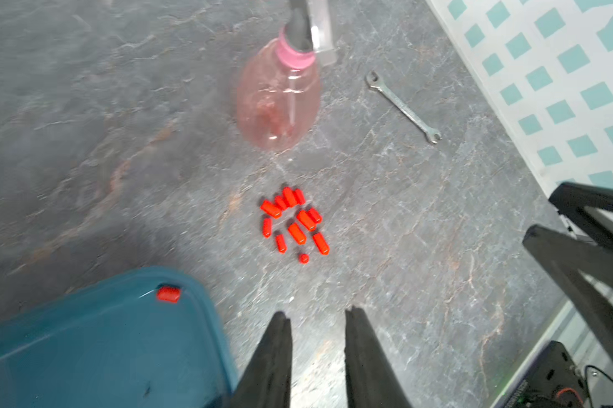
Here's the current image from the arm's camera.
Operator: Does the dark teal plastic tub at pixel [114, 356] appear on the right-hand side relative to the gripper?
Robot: No
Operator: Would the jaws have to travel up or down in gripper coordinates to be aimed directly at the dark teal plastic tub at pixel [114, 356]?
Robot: down
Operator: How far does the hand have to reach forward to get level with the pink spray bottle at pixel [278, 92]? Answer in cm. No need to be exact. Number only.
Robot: 18
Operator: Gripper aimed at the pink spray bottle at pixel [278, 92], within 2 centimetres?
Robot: No
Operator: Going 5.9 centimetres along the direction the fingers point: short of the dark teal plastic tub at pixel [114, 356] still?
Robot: Yes
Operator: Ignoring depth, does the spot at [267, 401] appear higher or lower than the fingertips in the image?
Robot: Lower
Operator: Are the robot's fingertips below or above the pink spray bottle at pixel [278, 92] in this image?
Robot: Below
